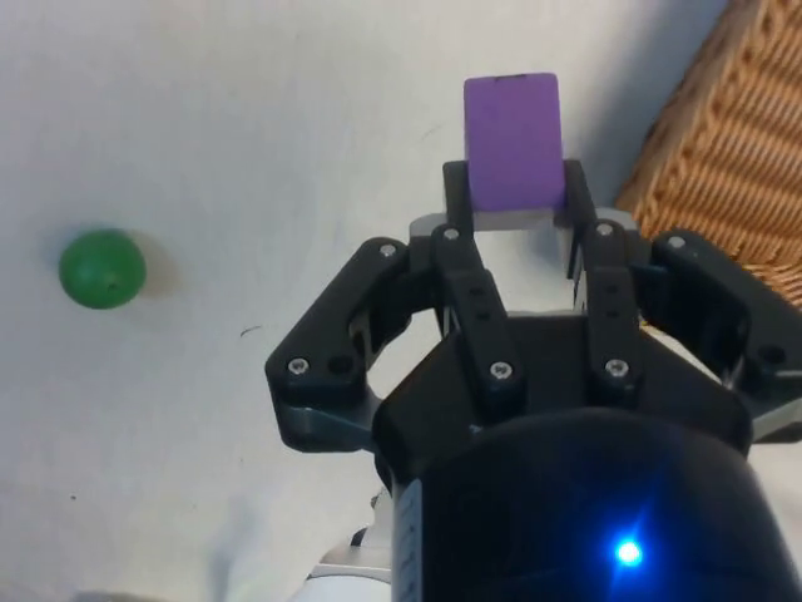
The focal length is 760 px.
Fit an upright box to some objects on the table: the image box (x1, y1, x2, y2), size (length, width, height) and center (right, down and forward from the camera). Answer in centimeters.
green ball: [59, 230, 147, 309], [4.0, 3.2, 4.4], [-16.1, -2.4, 42.2] cm

